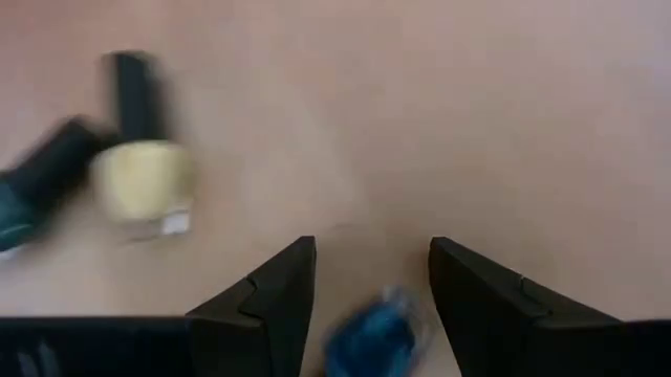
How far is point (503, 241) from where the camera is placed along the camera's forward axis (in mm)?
101

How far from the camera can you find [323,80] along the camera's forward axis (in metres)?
0.114

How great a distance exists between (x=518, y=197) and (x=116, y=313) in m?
0.132

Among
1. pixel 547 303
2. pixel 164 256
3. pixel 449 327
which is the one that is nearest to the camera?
pixel 547 303

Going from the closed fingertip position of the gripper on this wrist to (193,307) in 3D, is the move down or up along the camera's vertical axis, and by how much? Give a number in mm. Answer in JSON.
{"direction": "down", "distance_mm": 19}

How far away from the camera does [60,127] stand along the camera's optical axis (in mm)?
111

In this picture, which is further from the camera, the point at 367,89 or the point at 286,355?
the point at 367,89

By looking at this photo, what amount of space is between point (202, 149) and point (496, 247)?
99 millimetres

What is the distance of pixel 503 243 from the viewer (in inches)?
3.99

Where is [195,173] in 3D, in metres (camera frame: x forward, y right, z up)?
(0.114, -0.048, 0.006)

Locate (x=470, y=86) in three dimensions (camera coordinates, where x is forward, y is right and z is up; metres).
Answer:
(0.108, 0.042, 0.033)

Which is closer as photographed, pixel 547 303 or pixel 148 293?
pixel 547 303

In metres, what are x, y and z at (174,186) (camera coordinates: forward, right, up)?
(0.105, -0.051, 0.001)

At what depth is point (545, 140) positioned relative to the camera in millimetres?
104

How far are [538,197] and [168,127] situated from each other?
0.400 ft

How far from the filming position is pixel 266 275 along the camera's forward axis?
76mm

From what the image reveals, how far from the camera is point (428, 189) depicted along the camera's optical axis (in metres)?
0.105

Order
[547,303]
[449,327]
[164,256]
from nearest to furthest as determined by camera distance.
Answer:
[547,303] → [449,327] → [164,256]

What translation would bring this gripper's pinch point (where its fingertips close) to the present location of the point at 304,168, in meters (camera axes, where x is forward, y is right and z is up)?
(0.001, -0.021, 0.026)

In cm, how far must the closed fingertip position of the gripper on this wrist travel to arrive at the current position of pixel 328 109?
4.7

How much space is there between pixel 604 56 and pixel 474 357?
0.100 m

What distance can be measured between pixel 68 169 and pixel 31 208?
0.017 m

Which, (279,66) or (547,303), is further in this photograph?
(279,66)

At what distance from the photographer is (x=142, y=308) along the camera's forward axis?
0.358ft

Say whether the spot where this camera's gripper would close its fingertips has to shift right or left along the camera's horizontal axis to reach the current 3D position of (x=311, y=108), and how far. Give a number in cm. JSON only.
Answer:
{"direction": "left", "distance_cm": 1.9}

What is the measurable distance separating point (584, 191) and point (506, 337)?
6.1 centimetres

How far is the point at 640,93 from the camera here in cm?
10.3
